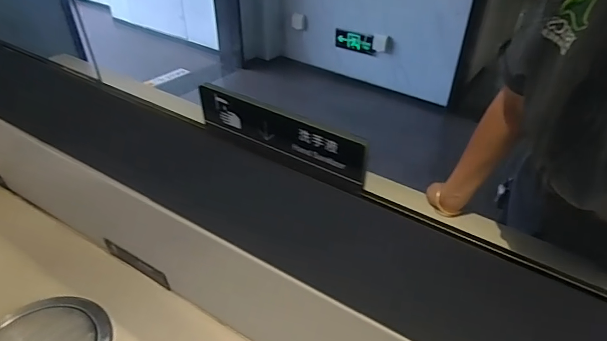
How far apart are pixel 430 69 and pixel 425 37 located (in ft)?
0.586

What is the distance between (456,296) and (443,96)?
85.20 inches

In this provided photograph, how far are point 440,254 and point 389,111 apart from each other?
2.269m

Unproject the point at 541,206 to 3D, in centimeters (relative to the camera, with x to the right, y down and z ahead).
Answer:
(47.9, 7.2, 78.3)

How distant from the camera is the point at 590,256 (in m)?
0.697

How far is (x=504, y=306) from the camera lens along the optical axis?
0.475 meters

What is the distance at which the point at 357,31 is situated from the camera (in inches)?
103.40

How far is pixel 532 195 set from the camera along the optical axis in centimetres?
80.4

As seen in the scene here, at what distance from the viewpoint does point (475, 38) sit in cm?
231.7

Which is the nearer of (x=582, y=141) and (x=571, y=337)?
(x=571, y=337)

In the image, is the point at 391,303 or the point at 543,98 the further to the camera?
the point at 543,98

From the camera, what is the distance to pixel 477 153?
76.0 cm

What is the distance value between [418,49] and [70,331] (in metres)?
2.313

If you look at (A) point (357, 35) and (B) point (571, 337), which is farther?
(A) point (357, 35)

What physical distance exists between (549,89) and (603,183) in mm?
159

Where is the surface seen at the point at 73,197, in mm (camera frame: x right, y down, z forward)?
(-611, 77, 1173)

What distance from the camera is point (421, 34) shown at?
2406 mm

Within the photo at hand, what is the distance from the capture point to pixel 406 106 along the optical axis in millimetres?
2643

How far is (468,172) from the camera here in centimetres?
77.5

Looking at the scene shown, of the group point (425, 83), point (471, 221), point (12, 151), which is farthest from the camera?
point (425, 83)

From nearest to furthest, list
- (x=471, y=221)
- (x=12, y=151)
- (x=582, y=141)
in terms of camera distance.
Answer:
(x=582, y=141), (x=471, y=221), (x=12, y=151)

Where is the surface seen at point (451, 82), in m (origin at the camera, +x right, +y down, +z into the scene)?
(0.873, -0.506, 2.400)

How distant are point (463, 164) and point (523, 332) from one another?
15.15 inches
